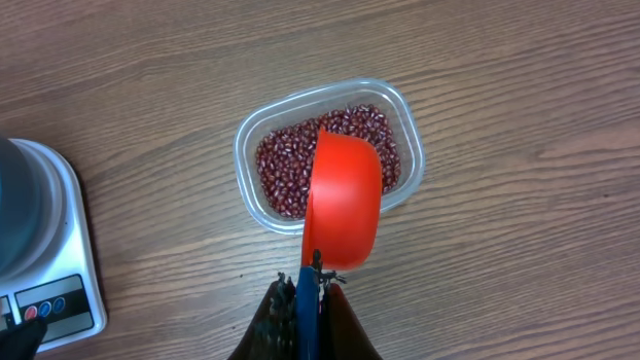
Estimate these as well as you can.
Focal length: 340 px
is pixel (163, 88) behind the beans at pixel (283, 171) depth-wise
yes

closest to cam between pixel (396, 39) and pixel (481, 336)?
I'd say pixel (481, 336).

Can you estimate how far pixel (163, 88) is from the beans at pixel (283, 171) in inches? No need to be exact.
I'd say 7 inches.

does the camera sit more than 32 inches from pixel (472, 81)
no

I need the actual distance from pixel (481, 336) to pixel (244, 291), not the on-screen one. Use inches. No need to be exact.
Close to 9 inches.

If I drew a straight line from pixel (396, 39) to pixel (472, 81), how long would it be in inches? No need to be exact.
Just about 4 inches.

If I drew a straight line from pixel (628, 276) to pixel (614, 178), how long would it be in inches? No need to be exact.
The distance is about 4 inches.

